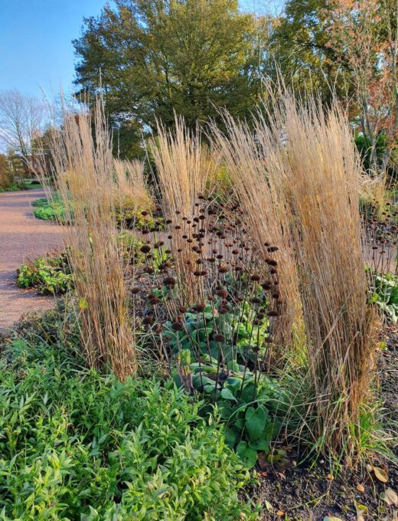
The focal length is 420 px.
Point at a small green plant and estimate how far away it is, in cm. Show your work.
Position in the image: (47, 274)
Edge pixels: (17, 275), (71, 274)
Apparent size = sqrt((71 - 17)**2 + (275 - 274)**2) = 54 px
Physical size ~ 48.0 cm
Depth = focal length * physical size / apparent size = 420 * 48.0 / 54 = 373.3 cm
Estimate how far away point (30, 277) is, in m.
3.743
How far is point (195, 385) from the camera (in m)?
1.988
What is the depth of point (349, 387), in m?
1.761
